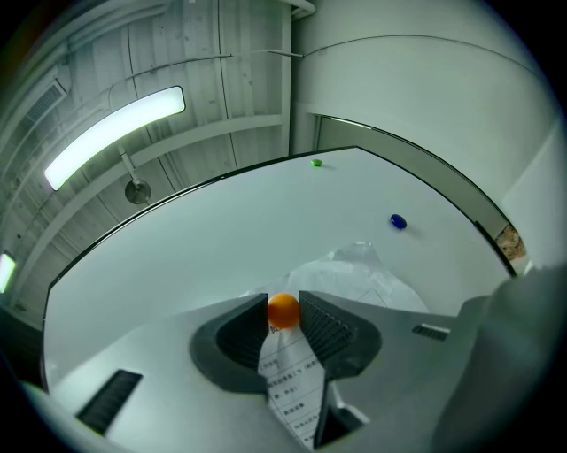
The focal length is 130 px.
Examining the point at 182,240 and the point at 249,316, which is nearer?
the point at 249,316

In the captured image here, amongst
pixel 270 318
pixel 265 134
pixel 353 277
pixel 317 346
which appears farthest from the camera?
pixel 265 134

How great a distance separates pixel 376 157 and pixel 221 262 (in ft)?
1.901

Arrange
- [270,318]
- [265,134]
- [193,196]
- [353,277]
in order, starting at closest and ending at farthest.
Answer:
1. [270,318]
2. [353,277]
3. [193,196]
4. [265,134]

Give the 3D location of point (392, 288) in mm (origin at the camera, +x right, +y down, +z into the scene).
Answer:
(120, 71, 116)

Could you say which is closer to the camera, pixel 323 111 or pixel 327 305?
pixel 327 305

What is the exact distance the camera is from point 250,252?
0.150 metres

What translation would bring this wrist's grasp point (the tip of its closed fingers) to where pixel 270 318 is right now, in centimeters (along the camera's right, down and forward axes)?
(-1.9, 2.7, -0.8)

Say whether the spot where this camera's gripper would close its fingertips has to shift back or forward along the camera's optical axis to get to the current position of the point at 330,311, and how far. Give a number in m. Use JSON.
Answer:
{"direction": "back", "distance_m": 0.042}

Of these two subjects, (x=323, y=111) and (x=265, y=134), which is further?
(x=265, y=134)

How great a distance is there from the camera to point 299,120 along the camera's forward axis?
1249mm

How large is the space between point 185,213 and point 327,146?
1.540 metres

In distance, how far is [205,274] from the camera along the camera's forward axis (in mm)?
128

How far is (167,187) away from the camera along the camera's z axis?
42.24 inches

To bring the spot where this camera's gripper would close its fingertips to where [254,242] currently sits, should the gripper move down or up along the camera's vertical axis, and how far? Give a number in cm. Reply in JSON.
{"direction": "up", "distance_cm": 3.2}

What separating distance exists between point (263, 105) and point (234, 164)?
0.722 metres

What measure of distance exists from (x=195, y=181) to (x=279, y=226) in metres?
1.498

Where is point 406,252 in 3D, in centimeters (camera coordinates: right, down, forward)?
(17.4, 3.9, 14.8)

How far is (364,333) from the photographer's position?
0.042 m

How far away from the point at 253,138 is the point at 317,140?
28.75 inches

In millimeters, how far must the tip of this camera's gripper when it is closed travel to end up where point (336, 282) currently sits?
47

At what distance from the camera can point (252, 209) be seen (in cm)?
20.1

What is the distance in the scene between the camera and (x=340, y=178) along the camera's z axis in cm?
27.3

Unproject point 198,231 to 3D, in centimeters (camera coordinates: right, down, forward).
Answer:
(-12.1, 0.9, 17.0)

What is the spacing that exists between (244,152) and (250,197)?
1.462 metres

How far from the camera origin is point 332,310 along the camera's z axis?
2.68 inches

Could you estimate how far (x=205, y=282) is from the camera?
0.121 meters
